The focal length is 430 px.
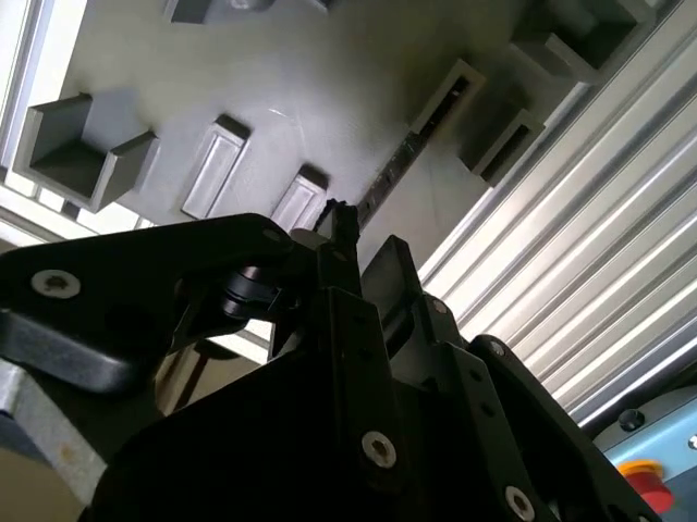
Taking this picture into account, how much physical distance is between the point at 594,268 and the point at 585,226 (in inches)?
1.19

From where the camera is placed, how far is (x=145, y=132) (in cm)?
21.6

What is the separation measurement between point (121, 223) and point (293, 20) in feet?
0.488

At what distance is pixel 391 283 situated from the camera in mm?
134

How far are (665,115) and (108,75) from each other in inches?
10.90

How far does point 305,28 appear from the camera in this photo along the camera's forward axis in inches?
7.60

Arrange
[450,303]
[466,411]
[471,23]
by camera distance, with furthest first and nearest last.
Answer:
1. [450,303]
2. [471,23]
3. [466,411]

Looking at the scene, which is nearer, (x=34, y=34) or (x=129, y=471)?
(x=129, y=471)

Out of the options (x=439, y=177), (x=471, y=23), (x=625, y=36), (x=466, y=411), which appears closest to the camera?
(x=466, y=411)

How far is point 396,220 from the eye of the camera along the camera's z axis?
23.7 cm

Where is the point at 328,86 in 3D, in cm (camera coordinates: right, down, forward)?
(-0.9, -8.3, 20.5)

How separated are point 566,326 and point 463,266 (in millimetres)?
87

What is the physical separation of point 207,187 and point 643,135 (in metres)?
0.228

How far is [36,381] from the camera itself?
0.206 feet

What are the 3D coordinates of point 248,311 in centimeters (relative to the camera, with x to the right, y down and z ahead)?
(-2.4, 1.2, 10.4)

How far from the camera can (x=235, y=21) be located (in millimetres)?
192

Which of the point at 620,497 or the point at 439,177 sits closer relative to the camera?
the point at 620,497

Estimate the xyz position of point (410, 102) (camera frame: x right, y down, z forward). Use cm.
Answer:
(3.0, -7.6, 20.8)

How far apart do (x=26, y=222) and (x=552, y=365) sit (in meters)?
0.350

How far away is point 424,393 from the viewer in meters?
0.089

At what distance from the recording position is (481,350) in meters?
0.110

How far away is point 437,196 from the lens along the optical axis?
23.0 cm

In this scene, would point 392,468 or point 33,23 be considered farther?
point 33,23
